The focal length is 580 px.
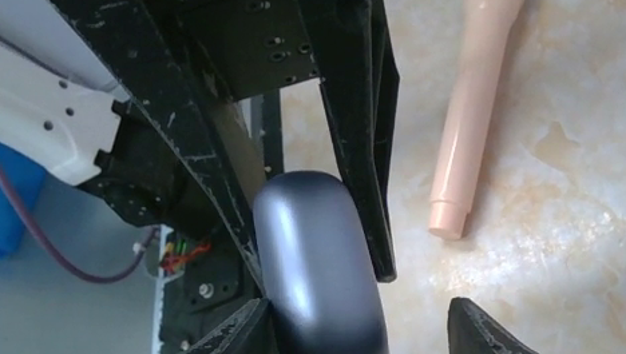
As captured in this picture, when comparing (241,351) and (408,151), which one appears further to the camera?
(408,151)

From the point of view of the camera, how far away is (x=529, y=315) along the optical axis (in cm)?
36.0

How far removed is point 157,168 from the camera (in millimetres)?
499

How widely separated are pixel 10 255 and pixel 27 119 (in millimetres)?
453

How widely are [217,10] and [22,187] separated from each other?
2.485 feet

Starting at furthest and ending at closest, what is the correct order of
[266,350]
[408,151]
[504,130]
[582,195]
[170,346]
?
[170,346]
[408,151]
[504,130]
[582,195]
[266,350]

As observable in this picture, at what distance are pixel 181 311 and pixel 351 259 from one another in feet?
1.50

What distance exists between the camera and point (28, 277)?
76.5cm

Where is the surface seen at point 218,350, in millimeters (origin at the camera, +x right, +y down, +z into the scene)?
(-17, 31, 104)

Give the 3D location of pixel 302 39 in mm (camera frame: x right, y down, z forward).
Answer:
(-3, -44, 191)

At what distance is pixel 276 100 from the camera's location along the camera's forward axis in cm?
62.8

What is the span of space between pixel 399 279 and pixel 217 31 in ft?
0.97

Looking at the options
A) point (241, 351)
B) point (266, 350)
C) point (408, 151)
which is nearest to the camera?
point (241, 351)

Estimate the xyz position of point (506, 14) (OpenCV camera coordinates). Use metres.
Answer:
(0.151, -0.127, 0.449)

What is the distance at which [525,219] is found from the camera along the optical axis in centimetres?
39.2

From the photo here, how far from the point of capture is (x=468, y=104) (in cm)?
42.8

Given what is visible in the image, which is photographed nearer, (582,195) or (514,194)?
(582,195)

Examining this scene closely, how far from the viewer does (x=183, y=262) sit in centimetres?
58.3

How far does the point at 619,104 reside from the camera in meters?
0.39

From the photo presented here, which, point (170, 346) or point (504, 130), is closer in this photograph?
point (504, 130)

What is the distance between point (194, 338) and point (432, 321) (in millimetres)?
237

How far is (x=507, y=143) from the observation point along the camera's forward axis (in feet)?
1.41

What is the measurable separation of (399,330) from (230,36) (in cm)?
29.1
